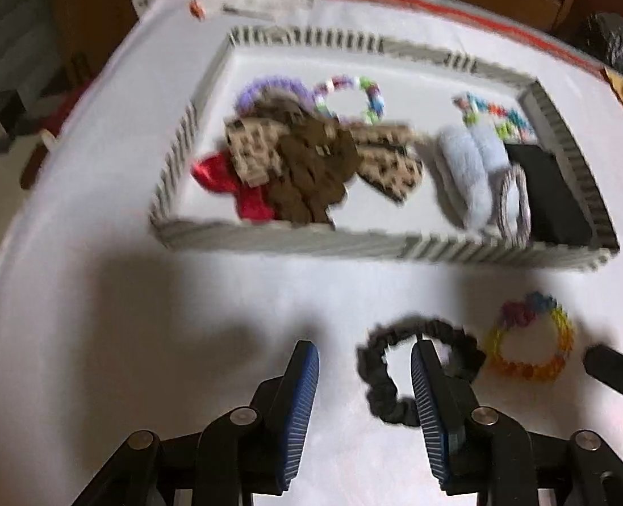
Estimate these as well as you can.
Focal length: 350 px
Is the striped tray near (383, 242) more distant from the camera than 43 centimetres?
no

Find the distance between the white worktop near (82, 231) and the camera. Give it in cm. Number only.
21.6

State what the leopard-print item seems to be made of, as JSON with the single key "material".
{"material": "fabric"}

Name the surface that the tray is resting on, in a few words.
a white cloth-covered table

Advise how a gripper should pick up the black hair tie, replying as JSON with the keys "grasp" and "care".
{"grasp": "close the jaws across one side of the ring", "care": "squeeze gently and lift straight up, since it is soft and can deform"}

